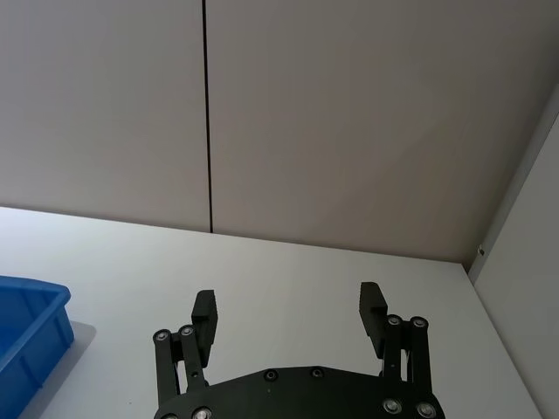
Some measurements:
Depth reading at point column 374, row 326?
Estimated at 15.2 centimetres.
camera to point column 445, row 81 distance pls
The depth is 43.1 centimetres.
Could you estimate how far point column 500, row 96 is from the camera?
43.2 centimetres, roughly.
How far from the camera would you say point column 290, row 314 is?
45.5 centimetres or so.
